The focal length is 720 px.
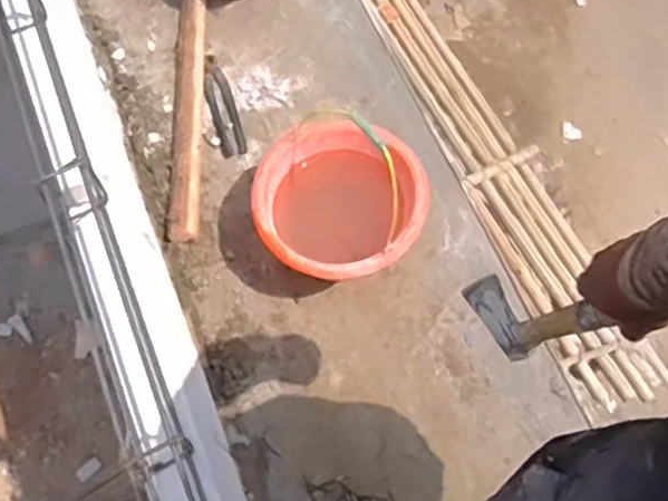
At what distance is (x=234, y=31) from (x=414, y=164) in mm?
564

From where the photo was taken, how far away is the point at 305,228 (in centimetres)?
149.1

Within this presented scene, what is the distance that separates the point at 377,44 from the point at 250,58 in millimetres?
278

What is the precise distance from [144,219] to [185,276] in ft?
0.429

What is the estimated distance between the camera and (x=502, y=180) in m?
2.773

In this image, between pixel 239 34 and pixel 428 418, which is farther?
pixel 239 34

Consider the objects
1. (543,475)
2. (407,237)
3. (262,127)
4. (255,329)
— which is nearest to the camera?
(543,475)

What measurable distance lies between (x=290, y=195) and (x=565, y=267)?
1550 millimetres

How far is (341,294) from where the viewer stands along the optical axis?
1.339 metres

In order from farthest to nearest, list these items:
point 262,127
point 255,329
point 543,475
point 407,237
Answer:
point 262,127, point 255,329, point 407,237, point 543,475

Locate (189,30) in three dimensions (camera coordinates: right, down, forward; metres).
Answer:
(-0.294, -0.444, 1.427)

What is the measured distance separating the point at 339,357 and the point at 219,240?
0.316 m

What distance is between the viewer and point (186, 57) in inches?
55.99

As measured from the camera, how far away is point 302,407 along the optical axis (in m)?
1.261

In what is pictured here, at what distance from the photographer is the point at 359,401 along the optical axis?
127.1 centimetres

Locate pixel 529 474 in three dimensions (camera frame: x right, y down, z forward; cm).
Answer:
(16.1, 18.6, 60.8)

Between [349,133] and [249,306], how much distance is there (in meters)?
0.363

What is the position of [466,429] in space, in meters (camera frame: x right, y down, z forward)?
(0.226, 0.306, 1.254)

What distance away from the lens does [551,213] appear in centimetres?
274.6

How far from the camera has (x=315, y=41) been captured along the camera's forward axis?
1.509 meters

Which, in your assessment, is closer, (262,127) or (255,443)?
(255,443)

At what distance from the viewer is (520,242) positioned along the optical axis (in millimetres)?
2690
